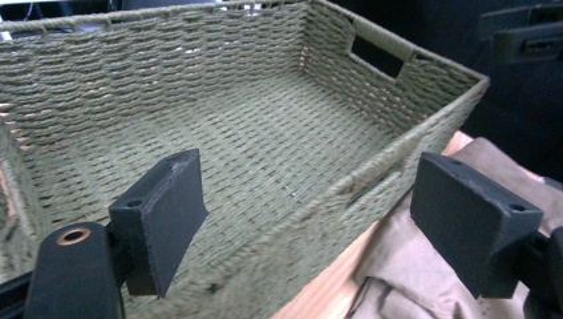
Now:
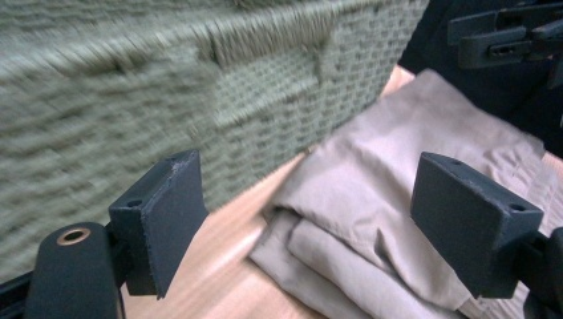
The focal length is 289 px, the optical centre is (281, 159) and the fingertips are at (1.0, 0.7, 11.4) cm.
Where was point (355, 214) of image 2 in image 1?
[436, 288]
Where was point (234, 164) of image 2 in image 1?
[337, 242]
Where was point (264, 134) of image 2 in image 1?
[359, 218]
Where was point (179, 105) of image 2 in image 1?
[325, 221]
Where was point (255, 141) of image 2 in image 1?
[352, 224]
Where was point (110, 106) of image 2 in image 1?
[293, 237]
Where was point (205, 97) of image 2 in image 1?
[338, 211]
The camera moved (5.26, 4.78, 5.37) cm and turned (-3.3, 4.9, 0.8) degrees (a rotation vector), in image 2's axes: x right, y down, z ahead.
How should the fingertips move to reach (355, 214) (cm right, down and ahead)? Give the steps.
Match in image 1: (436, 288)
Lens distortion: small
Without the rotation = (436, 288) rotated by (3.3, -4.9, -0.8) degrees = (404, 262)
Disparity in x = 404 − 355 = 49 px
Pixels from centre = 404 − 281 = 123 px
Depth = (focal length × move right − pixels from centre × move ahead) ÷ disparity = (289 × 5.26 − 123 × 5.37) ÷ 49 = (1520.14 − 660.51) ÷ 49 = 859.63 ÷ 49 = 17.5 cm
Right of the camera = (x − centre x) × depth ÷ focal length = (355 − 281) × 17.5 ÷ 289 = 4.5 cm
Down from the camera = (y − centre y) × depth ÷ focal length = (214 − 159) × 17.5 ÷ 289 = 3.3 cm
Offset = (right, down, depth) − fingertips = (4.5, 3.3, 17.5) − (1.0, 0.7, 11.4) = (3.5, 2.6, 6.1) cm
Between the fingers? no
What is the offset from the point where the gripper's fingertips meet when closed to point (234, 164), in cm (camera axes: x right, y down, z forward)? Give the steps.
Match in image 1: (337, 242)
Lens distortion: small
Without the rotation = (337, 242) rotated by (3.3, -4.9, -0.8) degrees = (312, 223)
Disparity in x = 312 − 234 = 78 px
Pixels from centre = 312 − 281 = 31 px
Depth = (focal length × move right − pixels from centre × move ahead) ÷ disparity = (289 × 5.26 − 31 × 5.37) ÷ 78 = (1520.14 − 166.47) ÷ 78 = 1353.67 ÷ 78 = 17.4 cm
Right of the camera = (x − centre x) × depth ÷ focal length = (234 − 281) × 17.4 ÷ 289 = -2.8 cm
Down from the camera = (y − centre y) × depth ÷ focal length = (164 − 159) × 17.4 ÷ 289 = 0.3 cm
Offset = (right, down, depth) − fingertips = (-2.8, 0.3, 17.4) − (1.0, 0.7, 11.4) = (-3.8, -0.4, 6.0) cm
Between the fingers? no
